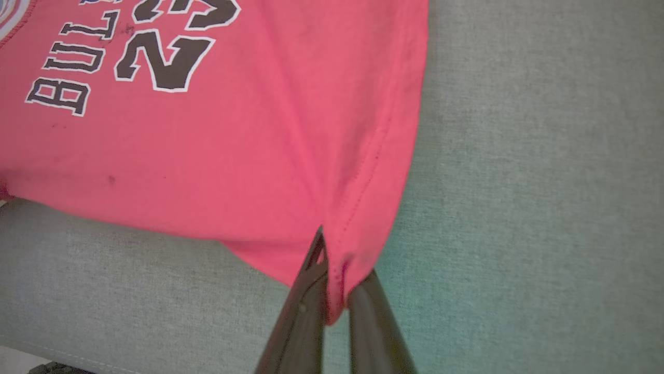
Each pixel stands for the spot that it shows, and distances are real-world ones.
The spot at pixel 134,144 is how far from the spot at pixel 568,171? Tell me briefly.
About 11 inches.
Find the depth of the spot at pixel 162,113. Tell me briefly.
7 inches or so.
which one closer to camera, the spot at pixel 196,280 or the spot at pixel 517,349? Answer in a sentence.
That would be the spot at pixel 517,349.
